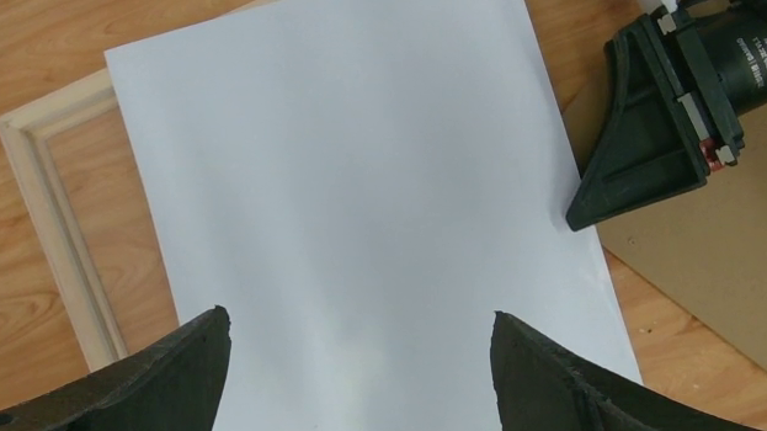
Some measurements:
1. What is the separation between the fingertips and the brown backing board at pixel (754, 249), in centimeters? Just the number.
35.5
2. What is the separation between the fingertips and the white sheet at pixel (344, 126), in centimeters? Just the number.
27.2
